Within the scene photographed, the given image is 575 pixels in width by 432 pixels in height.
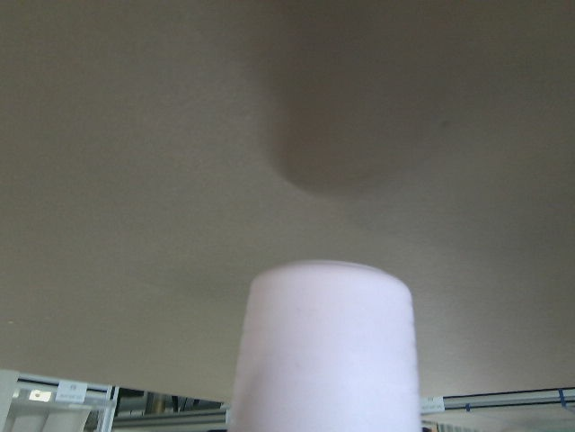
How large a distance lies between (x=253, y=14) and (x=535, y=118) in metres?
0.091

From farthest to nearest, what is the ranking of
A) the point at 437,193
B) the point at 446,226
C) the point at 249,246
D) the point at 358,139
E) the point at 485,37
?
the point at 249,246
the point at 446,226
the point at 437,193
the point at 358,139
the point at 485,37

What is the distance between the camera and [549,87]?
4.60 inches

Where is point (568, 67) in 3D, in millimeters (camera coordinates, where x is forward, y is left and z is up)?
(110, -74, 40)

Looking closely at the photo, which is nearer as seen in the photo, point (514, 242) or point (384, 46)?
point (384, 46)

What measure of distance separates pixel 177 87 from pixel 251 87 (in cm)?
2.1

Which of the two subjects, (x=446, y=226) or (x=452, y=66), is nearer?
(x=452, y=66)

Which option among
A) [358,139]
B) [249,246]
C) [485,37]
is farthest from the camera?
[249,246]

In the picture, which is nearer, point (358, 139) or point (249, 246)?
point (358, 139)

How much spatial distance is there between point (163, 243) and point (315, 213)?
81mm

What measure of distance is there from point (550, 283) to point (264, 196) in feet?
0.628

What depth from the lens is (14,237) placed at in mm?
206

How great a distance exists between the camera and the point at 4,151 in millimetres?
145

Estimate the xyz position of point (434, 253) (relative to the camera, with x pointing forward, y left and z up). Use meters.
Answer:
(0.215, -0.075, -0.018)

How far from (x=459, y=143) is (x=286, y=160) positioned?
5.9 cm

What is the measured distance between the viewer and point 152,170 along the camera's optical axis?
0.507 ft

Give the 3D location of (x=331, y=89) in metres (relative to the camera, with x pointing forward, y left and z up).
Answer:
(0.119, -0.012, 0.037)

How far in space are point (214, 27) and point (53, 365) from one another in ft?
1.786

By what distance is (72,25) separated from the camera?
10.1 cm

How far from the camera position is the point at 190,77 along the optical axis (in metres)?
0.115

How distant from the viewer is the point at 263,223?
0.621ft

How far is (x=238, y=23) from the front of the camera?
0.100m

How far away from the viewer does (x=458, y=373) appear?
0.520 metres
